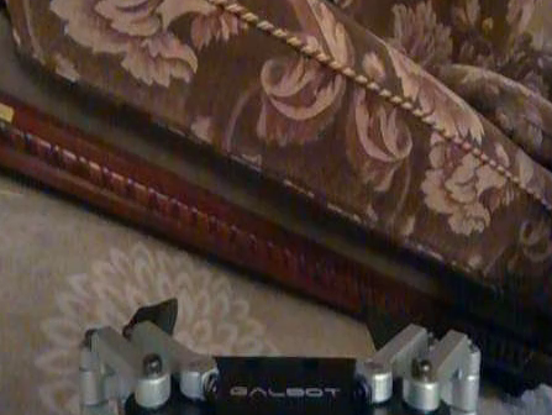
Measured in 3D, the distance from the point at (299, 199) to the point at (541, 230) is 50.6 cm.
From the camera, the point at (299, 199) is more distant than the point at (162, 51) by 26.0 cm.
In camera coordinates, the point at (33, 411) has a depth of 49.8 cm.
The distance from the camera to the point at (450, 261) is 79.5 cm.
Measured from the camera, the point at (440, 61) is 131.6 cm away.
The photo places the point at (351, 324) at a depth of 103.3 cm.
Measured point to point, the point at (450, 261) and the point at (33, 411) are 71.6 cm apart.
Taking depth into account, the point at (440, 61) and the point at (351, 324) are 72.9 cm apart.
